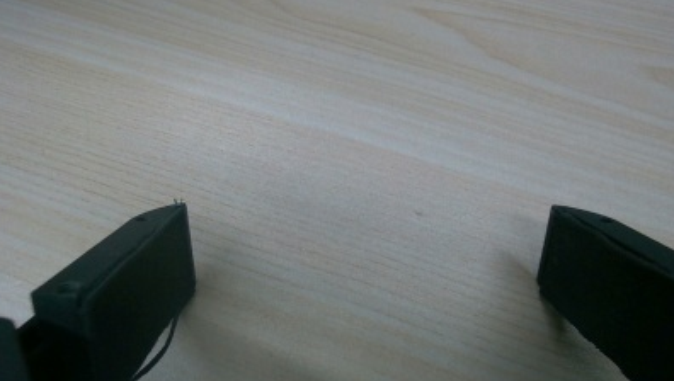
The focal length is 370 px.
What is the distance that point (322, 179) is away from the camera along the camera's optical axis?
0.11 m

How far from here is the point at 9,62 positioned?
0.13 meters

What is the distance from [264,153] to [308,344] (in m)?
0.06

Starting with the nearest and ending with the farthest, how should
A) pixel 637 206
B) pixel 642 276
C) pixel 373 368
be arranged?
pixel 642 276
pixel 373 368
pixel 637 206

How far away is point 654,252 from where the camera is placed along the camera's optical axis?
0.06 m

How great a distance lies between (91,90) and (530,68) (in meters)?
0.16

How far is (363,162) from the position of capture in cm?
11.7

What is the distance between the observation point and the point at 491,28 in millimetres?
147

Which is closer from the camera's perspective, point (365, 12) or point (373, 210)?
point (373, 210)

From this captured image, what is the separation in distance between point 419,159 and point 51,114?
12.3 cm

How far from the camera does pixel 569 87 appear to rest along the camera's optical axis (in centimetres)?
13.3

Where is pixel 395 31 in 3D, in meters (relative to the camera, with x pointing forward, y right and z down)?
(0.145, 0.023, -0.062)

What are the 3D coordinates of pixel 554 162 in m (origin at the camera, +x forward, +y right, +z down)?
(0.117, 0.068, -0.009)

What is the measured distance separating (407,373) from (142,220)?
69mm

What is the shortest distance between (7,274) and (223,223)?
5.8 cm

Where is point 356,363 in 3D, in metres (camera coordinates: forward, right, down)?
(0.090, 0.005, 0.042)

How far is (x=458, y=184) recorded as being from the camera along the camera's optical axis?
113mm

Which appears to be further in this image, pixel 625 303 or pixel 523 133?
pixel 523 133

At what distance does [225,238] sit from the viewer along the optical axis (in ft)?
0.34

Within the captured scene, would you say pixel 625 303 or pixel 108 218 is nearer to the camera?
pixel 625 303

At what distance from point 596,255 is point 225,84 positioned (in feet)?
0.39

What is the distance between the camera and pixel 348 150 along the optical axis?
11.9 cm

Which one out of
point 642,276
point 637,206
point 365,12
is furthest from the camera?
point 365,12
